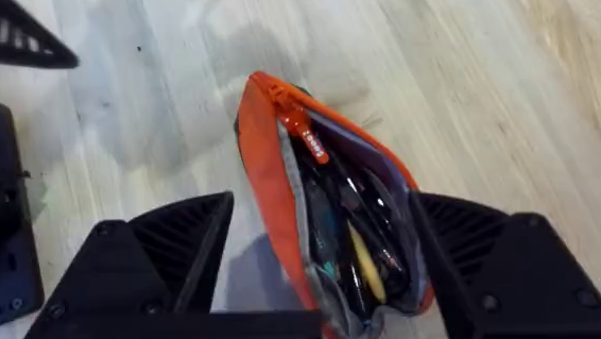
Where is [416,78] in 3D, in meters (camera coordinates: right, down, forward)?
(0.113, -0.089, 0.372)

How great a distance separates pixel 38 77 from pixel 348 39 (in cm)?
31.2

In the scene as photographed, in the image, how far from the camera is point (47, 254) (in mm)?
353

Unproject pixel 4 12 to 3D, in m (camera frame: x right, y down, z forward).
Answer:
(-0.141, -0.075, 0.190)

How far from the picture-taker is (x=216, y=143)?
369mm

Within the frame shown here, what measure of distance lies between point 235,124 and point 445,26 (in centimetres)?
23.2

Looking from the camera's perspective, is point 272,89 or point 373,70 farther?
point 373,70

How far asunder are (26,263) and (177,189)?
0.457 feet

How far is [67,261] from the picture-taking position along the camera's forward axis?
0.35m

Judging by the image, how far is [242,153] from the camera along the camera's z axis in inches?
12.65

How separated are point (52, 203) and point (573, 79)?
503 millimetres

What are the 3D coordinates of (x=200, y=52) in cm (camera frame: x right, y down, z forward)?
(-10.0, -11.8, 39.4)

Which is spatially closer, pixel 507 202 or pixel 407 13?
pixel 507 202

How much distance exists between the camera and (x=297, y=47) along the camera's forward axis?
0.39 metres

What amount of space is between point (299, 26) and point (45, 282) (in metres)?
0.33

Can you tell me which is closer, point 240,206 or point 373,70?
point 240,206

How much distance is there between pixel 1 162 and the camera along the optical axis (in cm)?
36.6

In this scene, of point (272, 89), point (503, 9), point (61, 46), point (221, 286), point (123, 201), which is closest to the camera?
point (61, 46)

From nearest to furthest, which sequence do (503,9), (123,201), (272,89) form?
1. (272,89)
2. (123,201)
3. (503,9)

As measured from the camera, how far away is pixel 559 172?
340 mm

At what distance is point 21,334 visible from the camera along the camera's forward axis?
13.24 inches

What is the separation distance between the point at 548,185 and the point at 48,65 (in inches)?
15.11

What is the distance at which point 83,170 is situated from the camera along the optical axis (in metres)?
0.37
